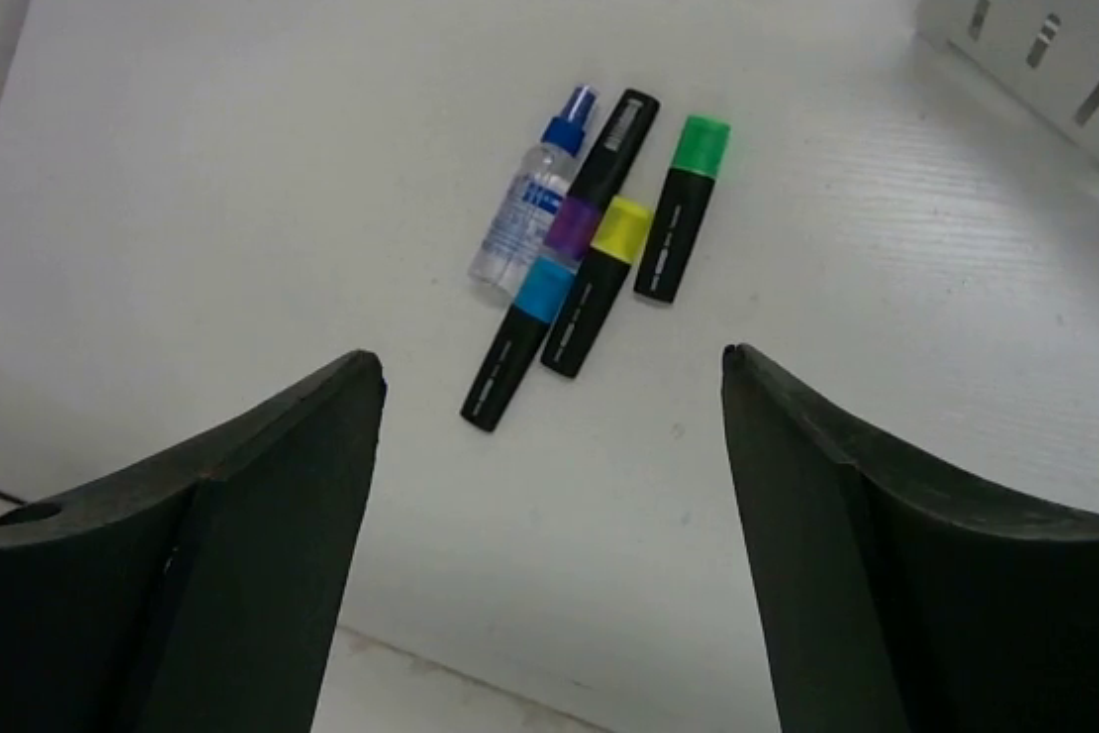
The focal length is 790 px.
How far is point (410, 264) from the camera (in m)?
0.496
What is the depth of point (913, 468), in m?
0.087
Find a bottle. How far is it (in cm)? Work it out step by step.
Position in the image: (541, 183)
Opposite edges: (490, 288), (588, 87)
Apparent size = sqrt((588 - 490)^2 + (288 - 87)^2) = 224 px
True size: about 13.0 cm
Distance from the camera = focal length * true size / apparent size = 790 * 13.0 / 224 = 45.8 cm
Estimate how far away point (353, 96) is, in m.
0.535
